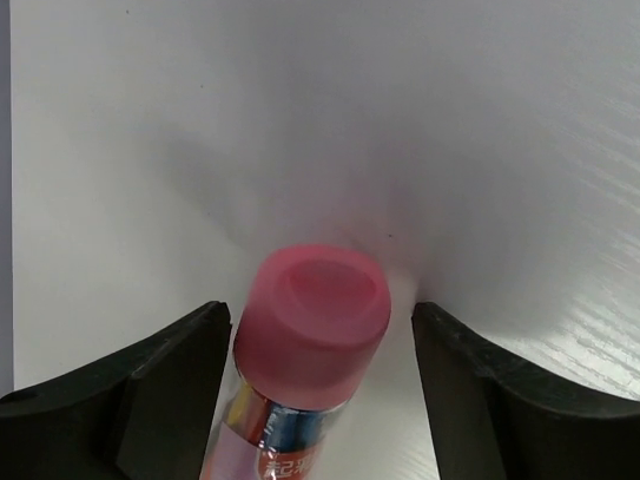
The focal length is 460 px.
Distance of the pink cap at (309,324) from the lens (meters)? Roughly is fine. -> 0.12 metres
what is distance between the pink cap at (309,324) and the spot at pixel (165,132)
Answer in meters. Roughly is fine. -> 0.09 metres
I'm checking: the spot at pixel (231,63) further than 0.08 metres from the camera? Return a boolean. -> true
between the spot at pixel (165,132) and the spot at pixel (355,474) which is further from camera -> the spot at pixel (355,474)
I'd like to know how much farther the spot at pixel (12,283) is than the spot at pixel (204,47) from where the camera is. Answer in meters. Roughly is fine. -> 0.11 metres
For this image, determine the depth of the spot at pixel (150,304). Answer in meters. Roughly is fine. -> 0.20 metres
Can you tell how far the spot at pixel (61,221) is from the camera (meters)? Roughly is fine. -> 0.21 metres
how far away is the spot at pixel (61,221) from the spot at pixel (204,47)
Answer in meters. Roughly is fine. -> 0.11 metres
